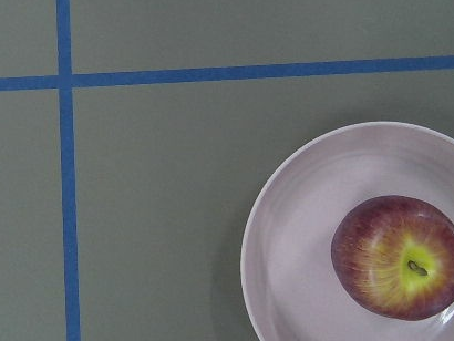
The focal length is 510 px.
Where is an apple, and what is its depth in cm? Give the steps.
Pixel: (399, 251)
Edge pixels: (356, 301), (443, 214)
Size in pixels = √((443 - 356)² + (301 - 214)²) = 123 px
Physical size ≈ 7.5 cm
Depth = focal length · physical size / size in pixels = 510 · 7.5 / 123 = 31.1 cm
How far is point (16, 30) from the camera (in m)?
0.39
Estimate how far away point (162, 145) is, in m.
0.39
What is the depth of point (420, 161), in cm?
37.3
